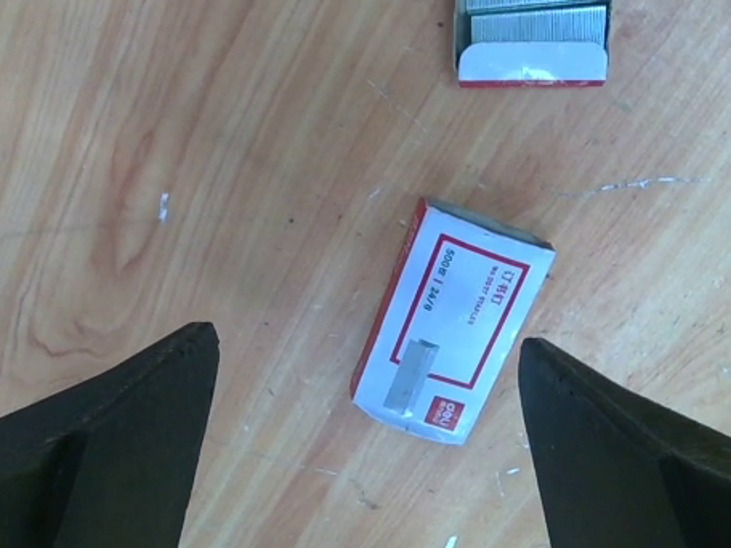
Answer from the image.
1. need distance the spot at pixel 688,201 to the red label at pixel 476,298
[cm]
6.6 cm
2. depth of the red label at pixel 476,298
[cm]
17.7 cm
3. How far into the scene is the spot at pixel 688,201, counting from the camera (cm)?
17.5 cm
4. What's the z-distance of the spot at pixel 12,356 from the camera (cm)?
22.1 cm
